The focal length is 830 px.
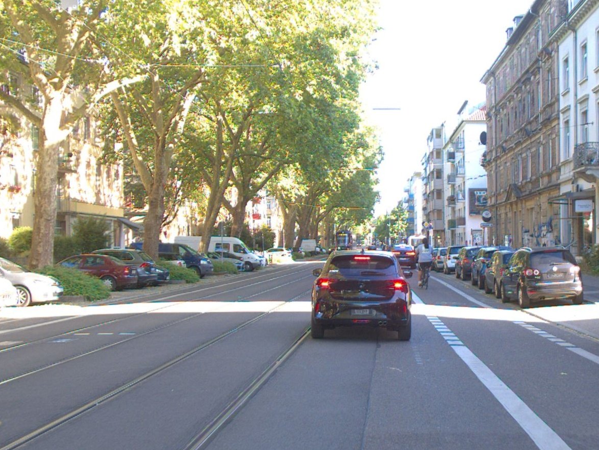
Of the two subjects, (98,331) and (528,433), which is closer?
(528,433)

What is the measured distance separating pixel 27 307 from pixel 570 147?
2843cm

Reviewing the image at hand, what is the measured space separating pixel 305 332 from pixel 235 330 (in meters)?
1.43

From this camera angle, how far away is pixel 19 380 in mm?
10102

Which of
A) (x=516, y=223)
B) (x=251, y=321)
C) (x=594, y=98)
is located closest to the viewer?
(x=251, y=321)

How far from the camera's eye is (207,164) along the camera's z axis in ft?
197

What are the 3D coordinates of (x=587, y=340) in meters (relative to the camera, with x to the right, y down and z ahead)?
(5.03, 1.93, 14.00)

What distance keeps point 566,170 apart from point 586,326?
92.5 feet

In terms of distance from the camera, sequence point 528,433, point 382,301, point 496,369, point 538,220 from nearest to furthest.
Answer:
1. point 528,433
2. point 496,369
3. point 382,301
4. point 538,220

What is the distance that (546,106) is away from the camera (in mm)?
46734

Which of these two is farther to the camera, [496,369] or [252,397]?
[496,369]

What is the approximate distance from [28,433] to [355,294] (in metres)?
6.85

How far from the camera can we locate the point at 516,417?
7358 mm

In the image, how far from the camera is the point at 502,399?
27.2ft

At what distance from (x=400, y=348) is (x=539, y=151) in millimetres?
41146

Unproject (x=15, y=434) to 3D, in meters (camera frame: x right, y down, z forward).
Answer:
(-2.34, 1.66, 7.09)

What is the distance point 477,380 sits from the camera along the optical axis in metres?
9.47

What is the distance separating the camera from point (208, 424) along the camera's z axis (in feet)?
23.8

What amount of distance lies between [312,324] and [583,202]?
2524cm

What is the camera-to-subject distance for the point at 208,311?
20418 mm

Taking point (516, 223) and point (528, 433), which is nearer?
point (528, 433)

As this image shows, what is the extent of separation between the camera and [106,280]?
34.0 metres

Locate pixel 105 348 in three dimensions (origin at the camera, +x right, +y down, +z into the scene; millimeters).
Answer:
(-3005, 1838, 13242)
